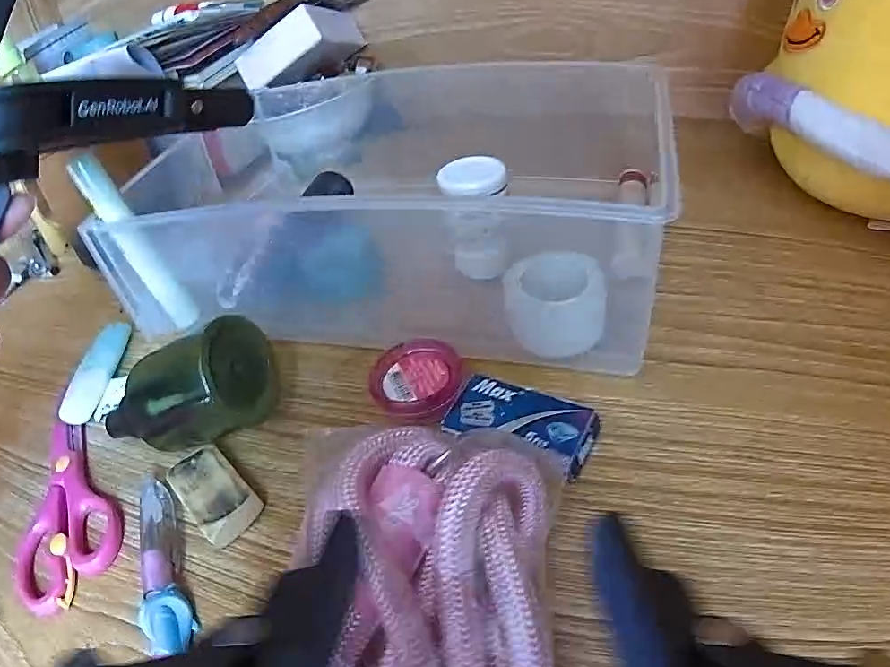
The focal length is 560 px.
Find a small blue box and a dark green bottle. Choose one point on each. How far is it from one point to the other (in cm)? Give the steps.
Small blue box: at (551, 423), depth ≈ 18.5 cm
Dark green bottle: at (212, 383), depth ≈ 17.1 cm
Offset in the image plane ≈ 11.4 cm
Depth offset = 18.5 - 17.1 = 1.4 cm
Distance = √(offset in the image plane² + depth offset²) = √(11.4² + 1.4²) = 11.5 cm
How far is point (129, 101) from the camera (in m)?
0.129
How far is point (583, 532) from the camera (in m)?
0.164
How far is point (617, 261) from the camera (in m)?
0.164
